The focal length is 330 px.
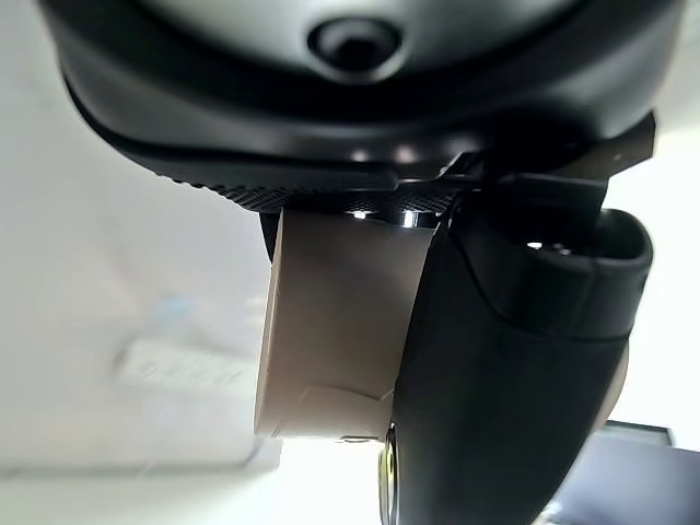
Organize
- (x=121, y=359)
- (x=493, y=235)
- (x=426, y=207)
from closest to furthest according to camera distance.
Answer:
(x=493, y=235) < (x=426, y=207) < (x=121, y=359)

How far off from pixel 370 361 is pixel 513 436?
37mm

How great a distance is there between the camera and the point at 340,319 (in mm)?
85

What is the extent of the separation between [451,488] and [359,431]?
0.092 feet

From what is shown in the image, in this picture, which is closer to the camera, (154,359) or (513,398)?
(513,398)

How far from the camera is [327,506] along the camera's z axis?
0.465 metres

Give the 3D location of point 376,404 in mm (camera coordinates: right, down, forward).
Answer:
(3, 34, 87)

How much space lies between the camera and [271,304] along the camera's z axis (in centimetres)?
8.6

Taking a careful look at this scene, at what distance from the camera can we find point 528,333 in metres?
0.053

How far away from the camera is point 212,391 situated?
1.794 ft

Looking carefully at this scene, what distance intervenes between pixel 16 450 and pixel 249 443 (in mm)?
303

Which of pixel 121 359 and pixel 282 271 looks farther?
pixel 121 359

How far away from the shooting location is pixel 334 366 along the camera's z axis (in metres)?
0.085

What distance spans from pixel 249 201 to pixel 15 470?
0.578 meters

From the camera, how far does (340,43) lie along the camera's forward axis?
0.144 ft

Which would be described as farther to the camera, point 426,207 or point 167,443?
point 167,443

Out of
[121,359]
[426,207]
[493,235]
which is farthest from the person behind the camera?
[121,359]

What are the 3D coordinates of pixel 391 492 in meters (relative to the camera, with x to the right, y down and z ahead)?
(0.006, 0.054, 0.082)

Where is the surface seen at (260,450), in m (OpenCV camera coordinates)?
(-0.187, 0.312, 0.592)

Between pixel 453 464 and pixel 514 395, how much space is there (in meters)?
0.020

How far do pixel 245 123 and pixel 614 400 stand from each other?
10.2 centimetres

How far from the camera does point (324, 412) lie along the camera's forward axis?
0.086 meters

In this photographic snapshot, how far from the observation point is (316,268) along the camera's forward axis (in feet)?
0.280
